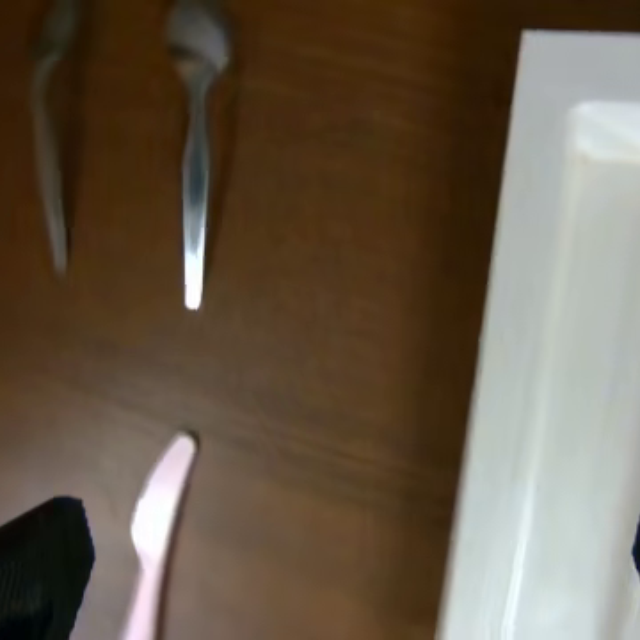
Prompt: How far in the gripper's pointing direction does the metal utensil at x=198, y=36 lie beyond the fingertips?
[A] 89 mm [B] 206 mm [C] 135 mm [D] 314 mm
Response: B

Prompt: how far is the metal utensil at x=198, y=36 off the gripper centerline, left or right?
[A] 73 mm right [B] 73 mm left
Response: B

